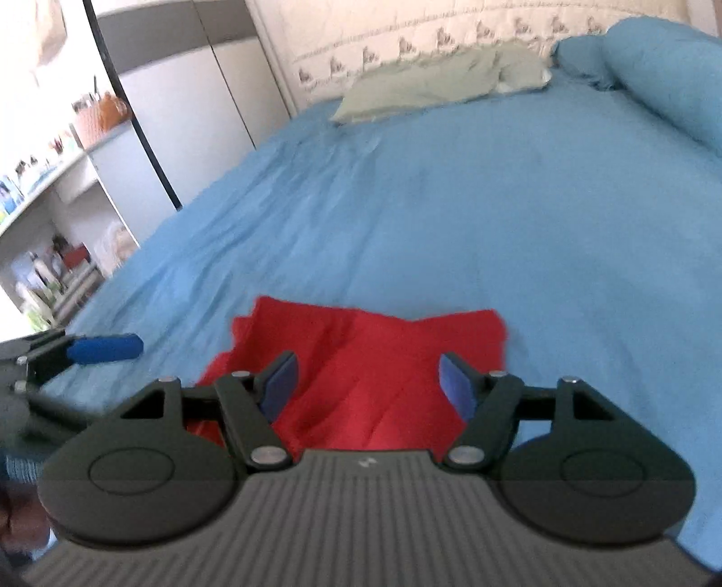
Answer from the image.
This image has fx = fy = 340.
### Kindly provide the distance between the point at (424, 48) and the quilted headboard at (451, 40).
The distance is about 10.5 cm.

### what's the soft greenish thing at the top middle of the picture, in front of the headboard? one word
pillow

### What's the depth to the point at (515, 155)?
I'd say 44.2 cm.

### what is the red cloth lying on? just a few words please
on the blue bedsheet

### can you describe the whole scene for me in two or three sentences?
it's a bedroom view of a big bed covered in blue, with a cream padded headboard and some pillows at the far end. a red piece of cloth lies on the near part of the bed, just in front of a black gripper with blue-tipped fingers. off to the left there are pale cabinets and a cluttered shelf or desk.

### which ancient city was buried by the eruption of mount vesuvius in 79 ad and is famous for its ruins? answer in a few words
pompeii, in italy

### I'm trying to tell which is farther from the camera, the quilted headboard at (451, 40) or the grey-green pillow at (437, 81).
The quilted headboard is further.

